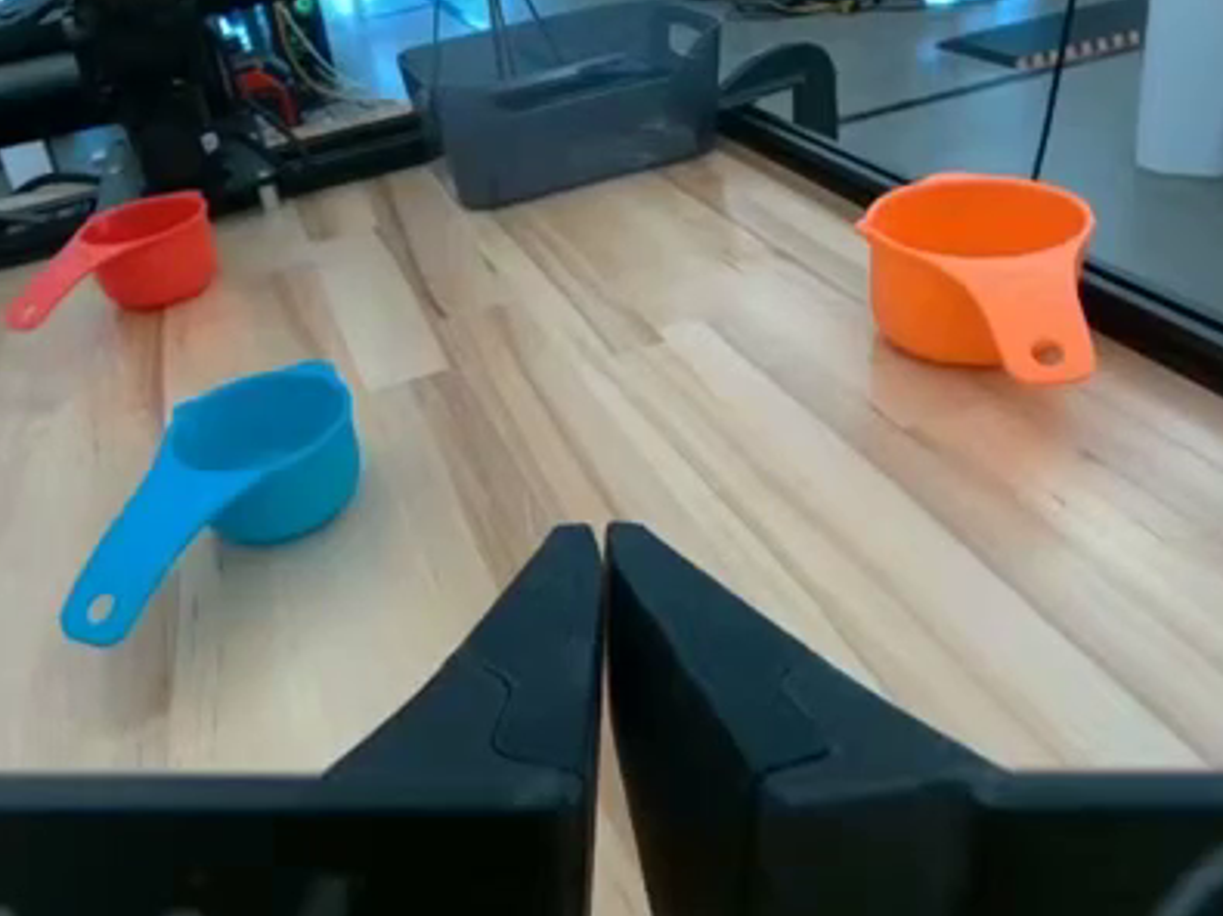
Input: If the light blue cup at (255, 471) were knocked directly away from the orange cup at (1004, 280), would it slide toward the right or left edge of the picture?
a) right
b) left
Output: b
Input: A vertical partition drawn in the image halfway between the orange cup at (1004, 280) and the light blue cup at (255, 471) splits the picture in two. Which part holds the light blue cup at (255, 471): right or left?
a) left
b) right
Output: a
